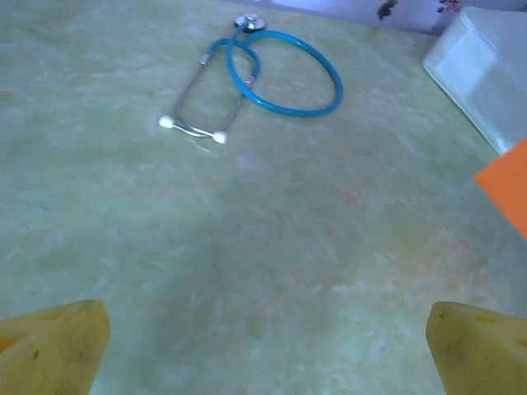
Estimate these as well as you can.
### What about the paper @ (508, 188), within 40 cm of the jaw tips?
yes

### Shift the hand to face the blue stethoscope @ (277, 74): how much over and up or down? Use a full sentence.
The sideways and vertical offset from the gripper's axis to the blue stethoscope @ (277, 74) is 0.9 cm right and 0.7 cm up.

### How far must the end effector move forward until its tips are level with the blue stethoscope @ (277, 74)? Use a full sentence.
Along where the gripper points, the separation between its tips and the blue stethoscope @ (277, 74) is 37.9 cm.

